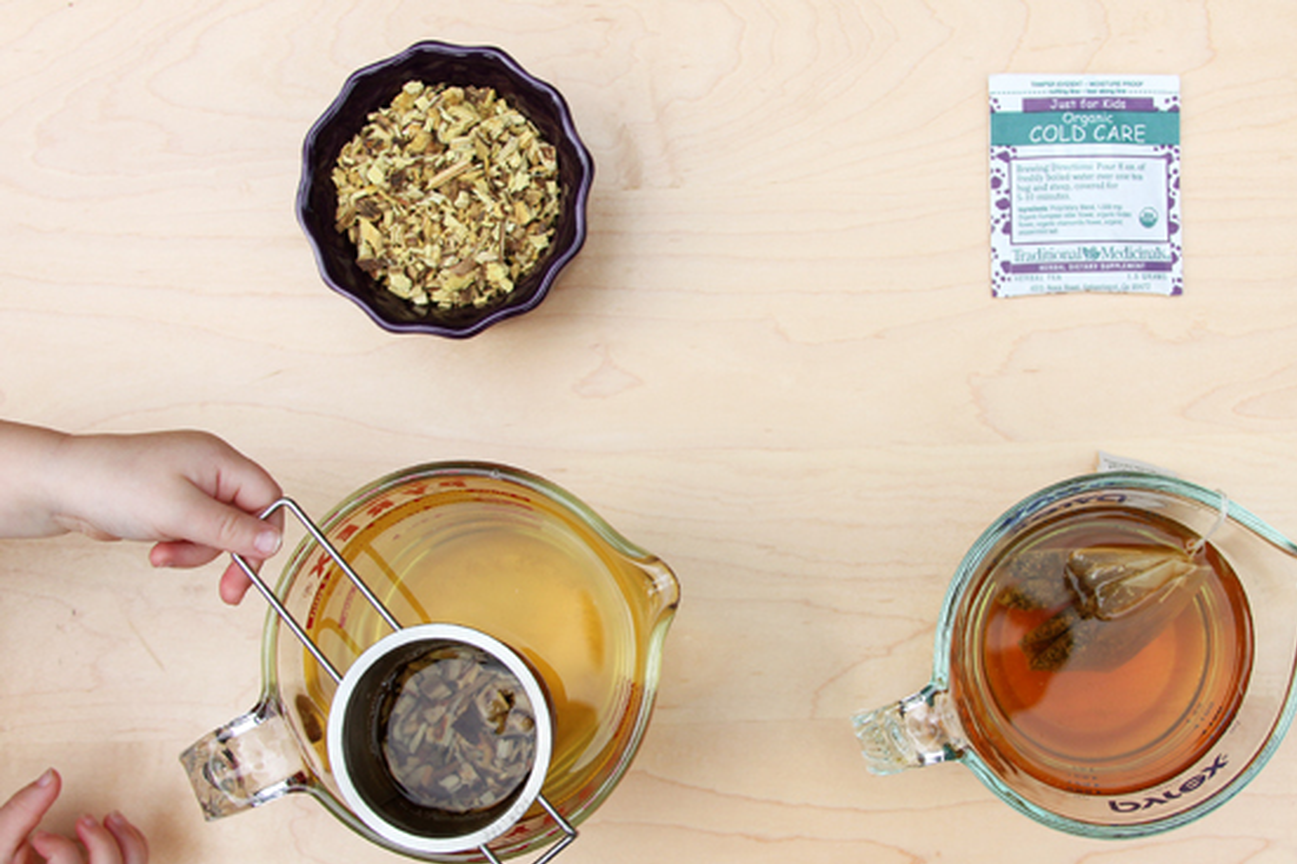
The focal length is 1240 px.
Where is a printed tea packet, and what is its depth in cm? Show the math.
Pixel: (1086, 184)
Endpoints: (1079, 76), (1093, 288)
Size in the image = √((1093 − 1079)² + (288 − 76)²) = 212 px
Physical size ≈ 7.6 cm
Distance = focal length × physical size ÷ size in the image = 1240 × 7.6 ÷ 212 = 44.5 cm
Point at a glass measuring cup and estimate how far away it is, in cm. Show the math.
Pixel: (471, 585)
Endpoints: (184, 754), (669, 575)
Size in the image = √((669 − 184)² + (754 − 575)²) = 517 px
Physical size ≈ 16.2 cm
Distance = focal length × physical size ÷ size in the image = 1240 × 16.2 ÷ 517 = 38.9 cm
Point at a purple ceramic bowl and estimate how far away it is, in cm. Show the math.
Pixel: (384, 92)
Endpoints: (335, 290), (540, 81)
Size in the image = √((540 − 335)² + (290 − 81)²) = 293 px
Physical size ≈ 9.8 cm
Distance = focal length × physical size ÷ size in the image = 1240 × 9.8 ÷ 293 = 41.5 cm
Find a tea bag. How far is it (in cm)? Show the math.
Pixel: (1102, 599)
Endpoints: (1001, 603), (1211, 570)
Size in the image = √((1211 − 1001)² + (603 − 570)²) = 213 px
Physical size ≈ 6.7 cm
Distance = focal length × physical size ÷ size in the image = 1240 × 6.7 ÷ 213 = 39.0 cm
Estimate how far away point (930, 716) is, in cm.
38.2
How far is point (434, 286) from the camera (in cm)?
41.6
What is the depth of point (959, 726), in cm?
38.5
